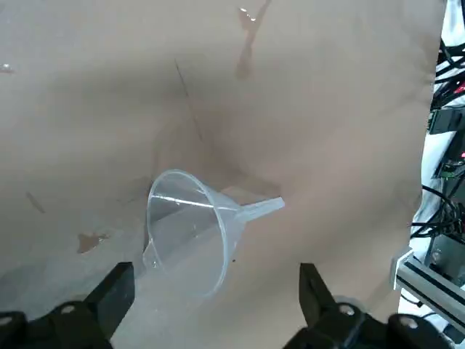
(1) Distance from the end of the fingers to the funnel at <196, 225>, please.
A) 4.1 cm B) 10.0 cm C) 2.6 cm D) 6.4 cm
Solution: B)
